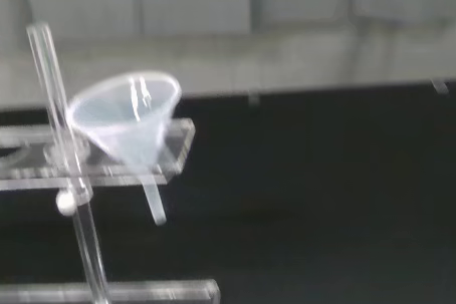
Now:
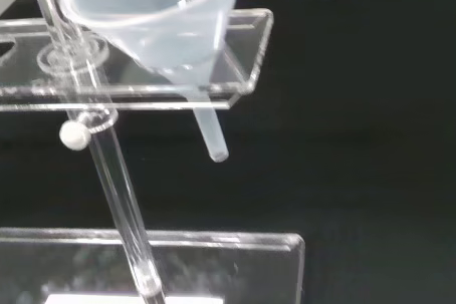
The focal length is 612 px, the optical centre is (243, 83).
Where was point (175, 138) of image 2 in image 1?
[123, 218]
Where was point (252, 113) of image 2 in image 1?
[184, 198]
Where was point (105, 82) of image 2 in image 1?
[87, 168]
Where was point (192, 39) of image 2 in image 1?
[144, 139]
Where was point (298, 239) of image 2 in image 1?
[215, 287]
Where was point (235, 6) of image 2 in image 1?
[173, 115]
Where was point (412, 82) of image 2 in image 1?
[305, 174]
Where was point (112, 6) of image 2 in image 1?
[93, 119]
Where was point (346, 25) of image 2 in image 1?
[259, 130]
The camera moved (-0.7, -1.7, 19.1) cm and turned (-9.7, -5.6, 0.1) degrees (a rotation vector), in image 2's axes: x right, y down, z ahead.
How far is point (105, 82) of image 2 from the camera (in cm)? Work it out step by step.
Match in image 1: (87, 168)
Lens distortion: small
Corrected for the turn = (87, 168) rotated by (9.7, 5.6, -0.1) degrees = (151, 63)
Disparity in x = 151 - 105 = 46 px
Pixels from centre = 151 - 243 = -92 px
Depth = (focal length × move right - pixels from centre × move ahead) / disparity = (612 × (-0.7) - (-92) × 19.1) / 46 = (-428.4 - (-1757.2)) / 46 = 1328.8 / 46 = 28.9 cm
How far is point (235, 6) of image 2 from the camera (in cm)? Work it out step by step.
Match in image 1: (173, 115)
Lens distortion: small
Corrected for the turn = (173, 115) rotated by (9.7, 5.6, -0.1) degrees = (233, 11)
Disparity in y = 11 - 6 = 5 px, too small to triangulate
Estimated depth ≈ 78.8 cm
